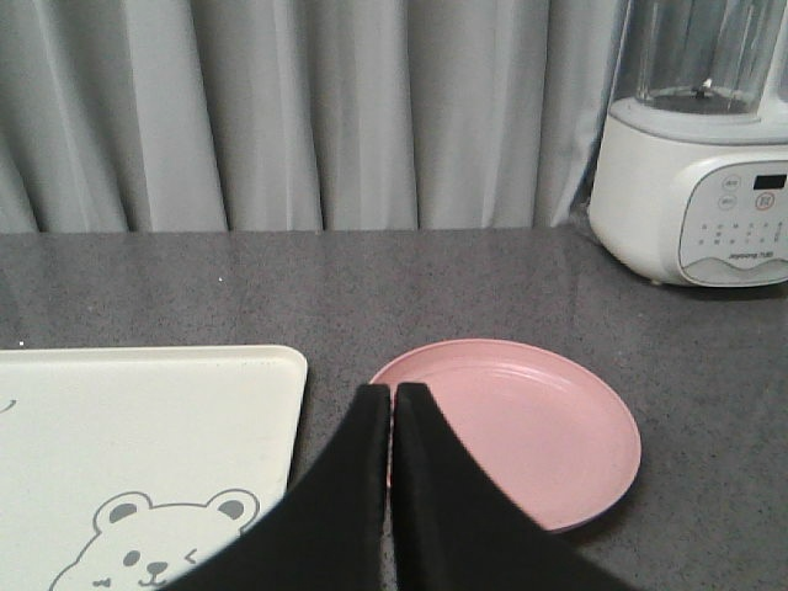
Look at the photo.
Input: From the wrist camera's view, if the gripper slides right, is it moving away from or toward the bear drawing at pixel (145, 542)?
Output: away from
Input: Judging by the camera image, is 'the gripper is not to the left of the bear drawing at pixel (145, 542)' true or false?
Output: true
